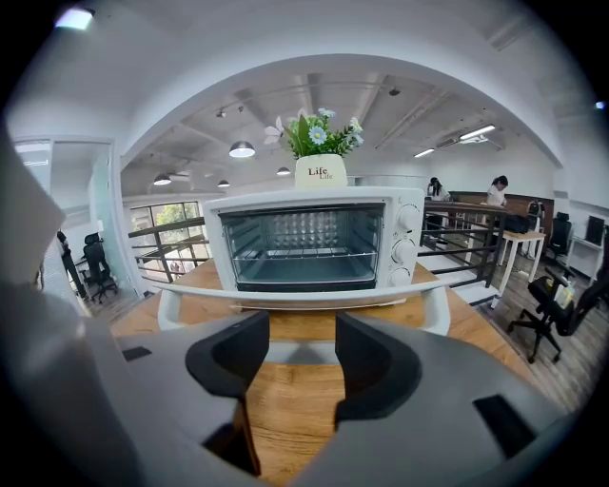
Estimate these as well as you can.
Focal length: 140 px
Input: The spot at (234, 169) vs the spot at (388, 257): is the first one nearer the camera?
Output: No.
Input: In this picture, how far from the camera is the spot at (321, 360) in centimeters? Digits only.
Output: 21.5
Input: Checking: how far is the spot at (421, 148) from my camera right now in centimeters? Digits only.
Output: 368.0
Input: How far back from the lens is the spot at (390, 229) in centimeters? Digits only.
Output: 24.0
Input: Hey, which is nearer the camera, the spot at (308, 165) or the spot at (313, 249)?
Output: spot at (308, 165)
